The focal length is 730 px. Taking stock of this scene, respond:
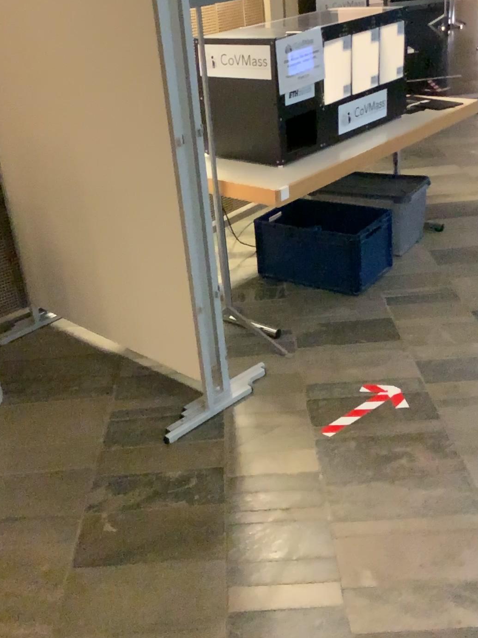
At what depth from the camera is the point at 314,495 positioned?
234 cm

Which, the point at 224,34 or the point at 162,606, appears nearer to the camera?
the point at 162,606

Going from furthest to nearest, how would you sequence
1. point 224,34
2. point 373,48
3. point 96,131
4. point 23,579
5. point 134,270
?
point 373,48, point 224,34, point 134,270, point 96,131, point 23,579

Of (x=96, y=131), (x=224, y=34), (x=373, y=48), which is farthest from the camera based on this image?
(x=373, y=48)

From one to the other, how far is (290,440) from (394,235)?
1.72m

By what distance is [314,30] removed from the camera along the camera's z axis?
10.2 feet

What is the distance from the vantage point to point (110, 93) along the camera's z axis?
2.42 meters

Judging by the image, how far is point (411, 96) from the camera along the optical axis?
393cm

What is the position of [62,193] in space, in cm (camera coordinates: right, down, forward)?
(-72, -50, 291)

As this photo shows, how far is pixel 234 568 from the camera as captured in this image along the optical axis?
2096mm

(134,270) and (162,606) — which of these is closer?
(162,606)

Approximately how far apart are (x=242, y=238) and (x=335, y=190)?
0.62 meters

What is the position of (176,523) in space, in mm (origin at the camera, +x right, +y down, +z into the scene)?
(-192, 619, 2281)

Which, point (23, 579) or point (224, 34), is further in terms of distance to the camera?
point (224, 34)

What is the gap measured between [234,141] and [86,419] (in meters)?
1.31

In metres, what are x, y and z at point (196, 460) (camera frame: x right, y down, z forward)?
(-0.14, 0.48, 2.55)

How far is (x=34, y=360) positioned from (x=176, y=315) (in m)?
0.95

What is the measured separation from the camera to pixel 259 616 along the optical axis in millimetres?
1942

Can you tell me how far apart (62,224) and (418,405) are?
158cm

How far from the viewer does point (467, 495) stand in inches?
89.4

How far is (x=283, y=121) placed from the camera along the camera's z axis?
120 inches

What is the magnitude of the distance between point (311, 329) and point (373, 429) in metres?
0.79

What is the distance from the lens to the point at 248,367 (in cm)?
301
